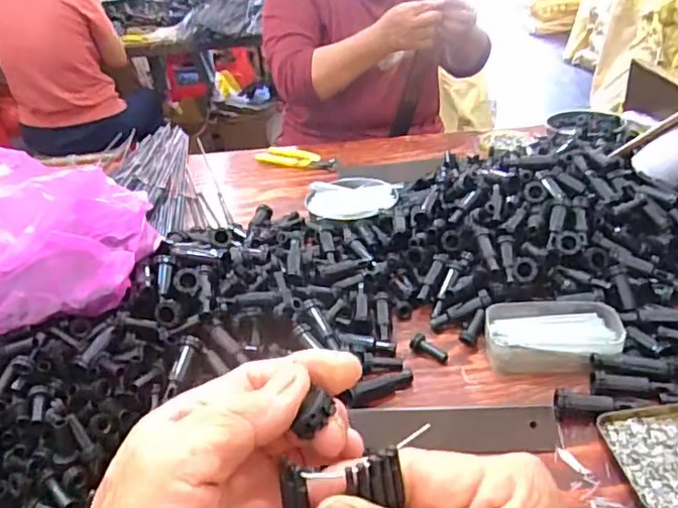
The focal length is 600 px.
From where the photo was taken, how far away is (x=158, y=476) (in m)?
0.185

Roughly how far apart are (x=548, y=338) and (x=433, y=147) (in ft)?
1.763

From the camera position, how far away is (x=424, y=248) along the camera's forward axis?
0.681 m

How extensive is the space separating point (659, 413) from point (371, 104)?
0.903 metres

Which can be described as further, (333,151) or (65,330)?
(333,151)

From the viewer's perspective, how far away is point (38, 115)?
6.216 ft

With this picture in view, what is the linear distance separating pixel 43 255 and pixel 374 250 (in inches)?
14.15

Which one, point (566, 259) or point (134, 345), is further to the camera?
point (566, 259)

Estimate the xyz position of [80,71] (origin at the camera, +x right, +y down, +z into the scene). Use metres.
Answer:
(-0.797, -0.564, 1.849)

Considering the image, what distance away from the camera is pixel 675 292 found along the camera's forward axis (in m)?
0.599

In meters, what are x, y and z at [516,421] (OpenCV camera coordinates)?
(0.145, 0.138, 0.493)

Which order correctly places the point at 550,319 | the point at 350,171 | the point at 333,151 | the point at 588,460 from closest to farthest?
the point at 588,460
the point at 550,319
the point at 350,171
the point at 333,151

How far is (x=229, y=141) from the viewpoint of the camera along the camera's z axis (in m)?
2.821

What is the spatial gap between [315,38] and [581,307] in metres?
0.828

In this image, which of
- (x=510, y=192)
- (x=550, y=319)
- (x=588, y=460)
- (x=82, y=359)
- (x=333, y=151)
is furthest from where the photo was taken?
(x=333, y=151)

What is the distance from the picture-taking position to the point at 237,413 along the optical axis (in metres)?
0.207

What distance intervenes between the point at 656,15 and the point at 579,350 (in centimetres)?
224.4

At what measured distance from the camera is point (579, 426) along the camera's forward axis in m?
0.494

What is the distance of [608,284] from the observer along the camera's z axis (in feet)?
1.943

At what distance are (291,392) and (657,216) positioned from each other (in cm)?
59.7

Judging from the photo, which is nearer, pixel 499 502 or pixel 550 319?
pixel 499 502

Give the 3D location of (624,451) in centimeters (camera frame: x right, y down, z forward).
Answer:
(22.1, 15.3, 46.5)

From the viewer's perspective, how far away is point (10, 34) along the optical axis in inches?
68.25
